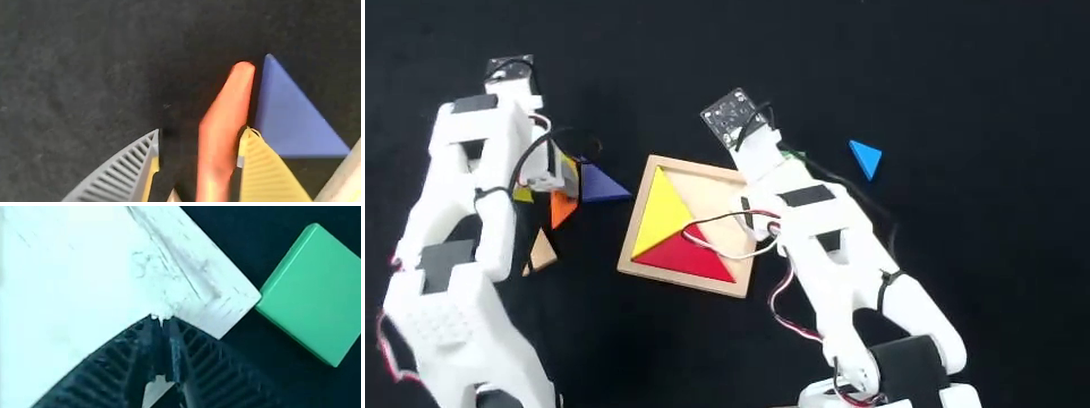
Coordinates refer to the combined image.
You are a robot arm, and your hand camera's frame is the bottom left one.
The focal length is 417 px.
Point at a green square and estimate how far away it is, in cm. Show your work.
Pixel: (326, 293)
Endpoints: (291, 336), (353, 253)
Apparent size = sqrt((353 - 291)^2 + (336 - 253)^2) = 104 px
True size: about 3.6 cm
Depth = focal length * true size / apparent size = 417 * 3.6 / 104 = 14.4 cm
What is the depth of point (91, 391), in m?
0.097
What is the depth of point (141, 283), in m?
0.140
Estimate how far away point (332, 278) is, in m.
0.142
